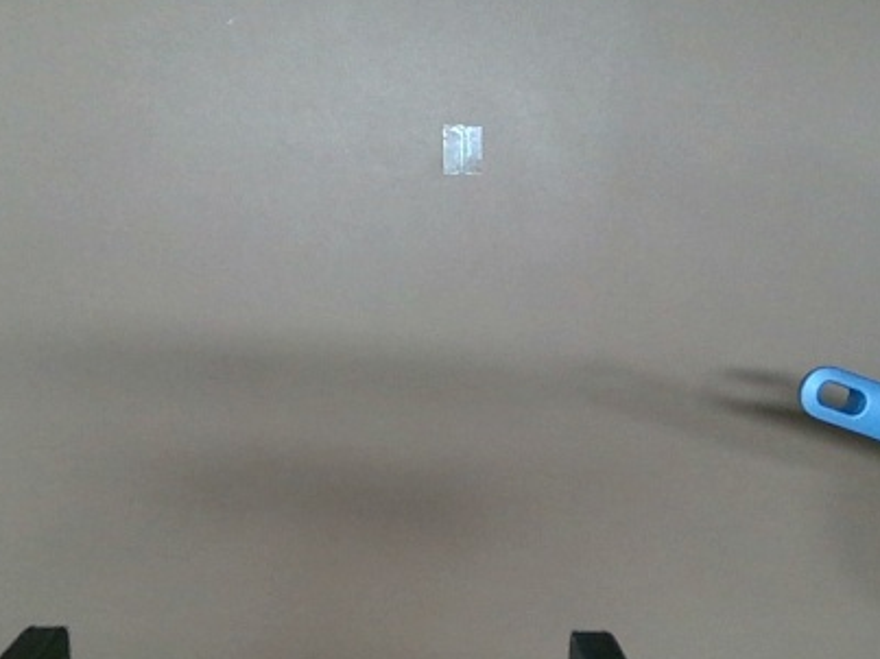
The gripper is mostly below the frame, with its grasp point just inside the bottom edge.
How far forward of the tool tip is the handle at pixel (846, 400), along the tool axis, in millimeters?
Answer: 331 millimeters in the pointing direction.
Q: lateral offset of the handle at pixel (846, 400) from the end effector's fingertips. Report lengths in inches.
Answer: About 11.3 inches to the right.
